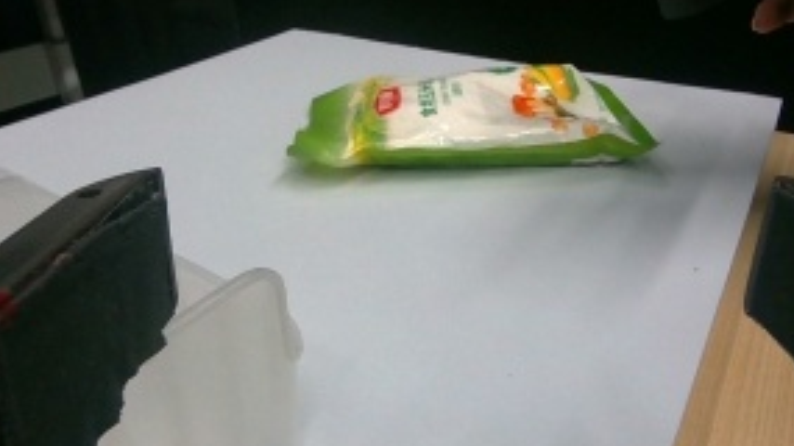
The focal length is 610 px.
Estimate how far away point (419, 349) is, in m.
0.244
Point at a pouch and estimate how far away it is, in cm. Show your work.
Position in the image: (477, 118)
Endpoints: (307, 121), (630, 113)
Span in the image = sqrt((630 - 307)^2 + (121 - 113)^2) = 323 px
True span: about 21.5 cm
Depth = focal length * true span / span in the image = 610 * 21.5 / 323 = 40.6 cm
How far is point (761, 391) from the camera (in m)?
0.239
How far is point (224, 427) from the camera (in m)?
0.145
